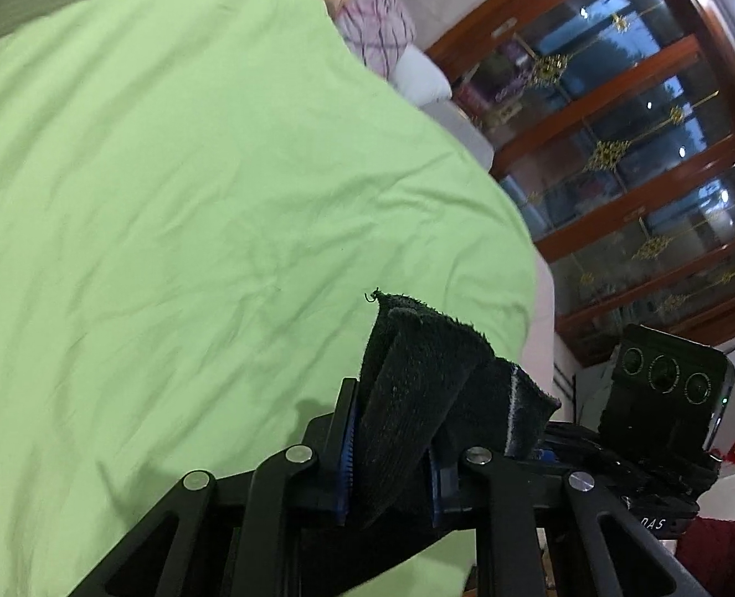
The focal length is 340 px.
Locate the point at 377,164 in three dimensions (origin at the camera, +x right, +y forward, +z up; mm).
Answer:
(10, 384, 156)

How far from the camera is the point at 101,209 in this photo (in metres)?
0.178

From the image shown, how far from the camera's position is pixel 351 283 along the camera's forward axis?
0.304 m

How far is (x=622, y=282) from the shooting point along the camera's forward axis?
1.930 metres

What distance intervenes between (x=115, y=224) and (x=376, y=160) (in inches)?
11.50

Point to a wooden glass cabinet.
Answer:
[645, 179]

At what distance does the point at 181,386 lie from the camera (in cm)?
18.9

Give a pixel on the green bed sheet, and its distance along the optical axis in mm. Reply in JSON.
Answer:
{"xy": [174, 179], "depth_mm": 222}

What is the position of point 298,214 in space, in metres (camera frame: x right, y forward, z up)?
(-0.060, 0.291, 0.073)

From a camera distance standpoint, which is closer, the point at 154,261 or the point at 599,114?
the point at 154,261

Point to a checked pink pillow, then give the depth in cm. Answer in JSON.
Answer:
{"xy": [379, 24], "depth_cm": 90.2}

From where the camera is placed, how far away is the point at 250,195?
0.870 ft

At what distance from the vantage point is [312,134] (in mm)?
333

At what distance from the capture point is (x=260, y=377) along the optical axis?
0.230 m

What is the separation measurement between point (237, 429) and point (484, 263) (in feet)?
1.210

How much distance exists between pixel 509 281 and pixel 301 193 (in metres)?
0.325

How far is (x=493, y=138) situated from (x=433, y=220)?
1884mm

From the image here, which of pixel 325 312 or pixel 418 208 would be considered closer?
pixel 325 312

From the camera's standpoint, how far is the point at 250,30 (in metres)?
0.310

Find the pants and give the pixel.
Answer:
(423, 373)
